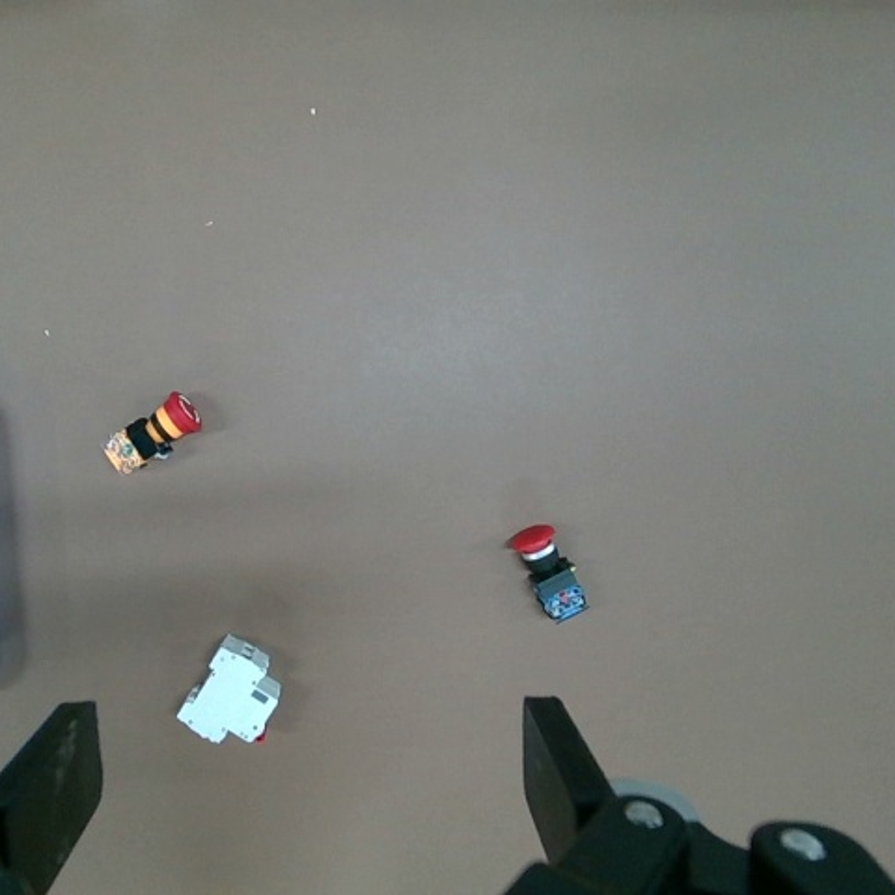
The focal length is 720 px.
To hide the white circuit breaker, which half of the photo should you cover, the left or right?
left
Should a person facing the camera turn left to look at the white circuit breaker?
no
